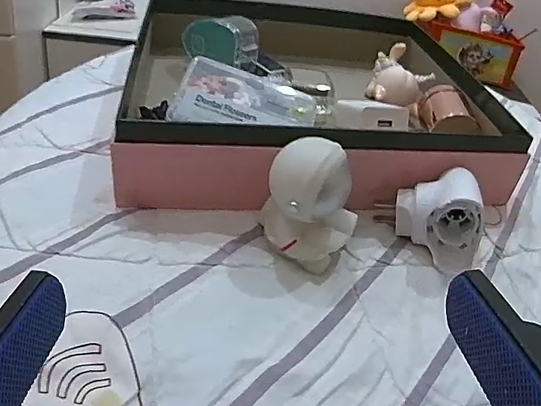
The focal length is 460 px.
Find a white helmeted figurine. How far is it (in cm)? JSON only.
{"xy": [306, 224], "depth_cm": 23.3}
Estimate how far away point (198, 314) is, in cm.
21.0
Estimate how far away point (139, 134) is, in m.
0.244
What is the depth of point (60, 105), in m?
0.349
